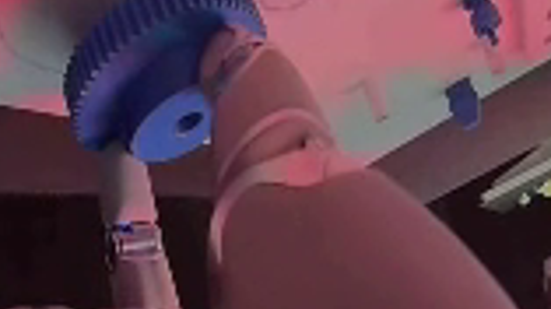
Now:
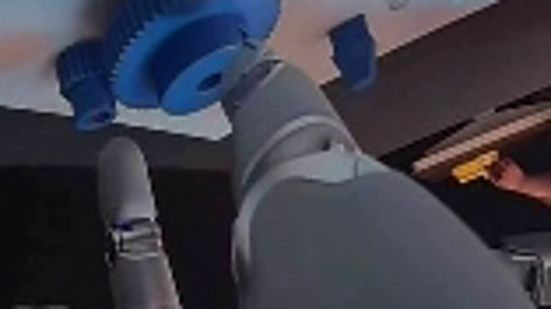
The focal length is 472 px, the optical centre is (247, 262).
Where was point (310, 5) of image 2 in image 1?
[438, 75]
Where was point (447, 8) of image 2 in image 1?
[525, 65]
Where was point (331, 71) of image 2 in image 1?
[444, 116]
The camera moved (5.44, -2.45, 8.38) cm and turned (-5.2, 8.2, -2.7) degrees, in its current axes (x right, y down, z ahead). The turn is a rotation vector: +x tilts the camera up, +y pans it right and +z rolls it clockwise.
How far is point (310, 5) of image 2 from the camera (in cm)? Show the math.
Match in image 1: (438, 75)
Lens distortion: too large to triangulate
Depth: about 17.8 cm
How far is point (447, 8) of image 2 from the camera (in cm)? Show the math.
Match in image 1: (525, 65)
Lens distortion: too large to triangulate
Depth: about 21.3 cm
